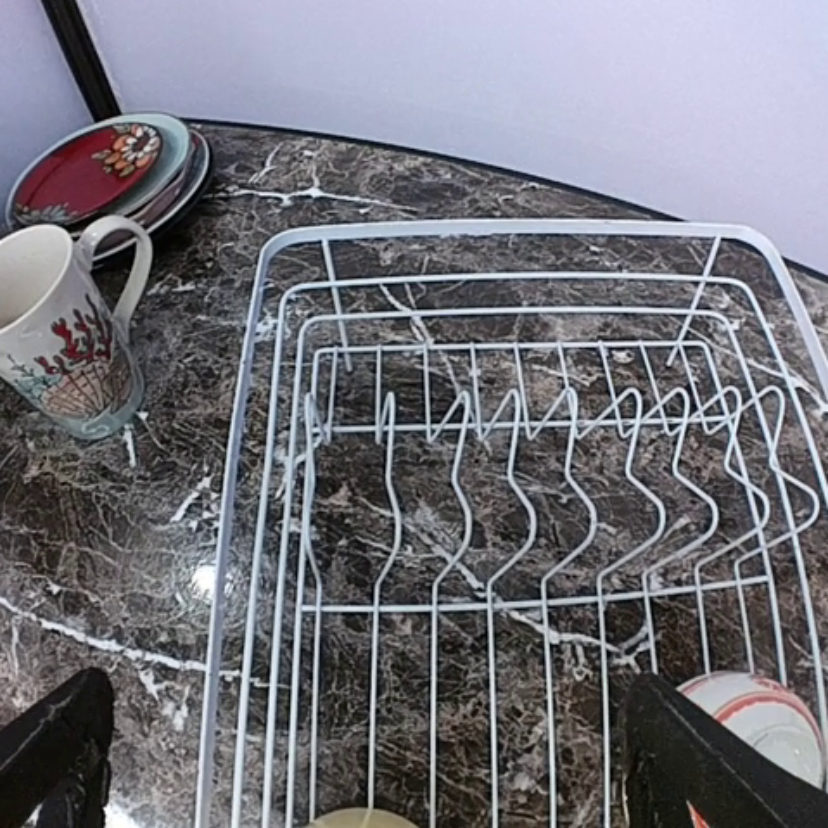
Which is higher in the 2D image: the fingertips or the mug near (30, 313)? The mug near (30, 313) is higher in the 2D image.
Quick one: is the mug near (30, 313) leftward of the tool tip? Yes
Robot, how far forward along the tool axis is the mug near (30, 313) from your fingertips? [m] 0.219 m along the approach axis.
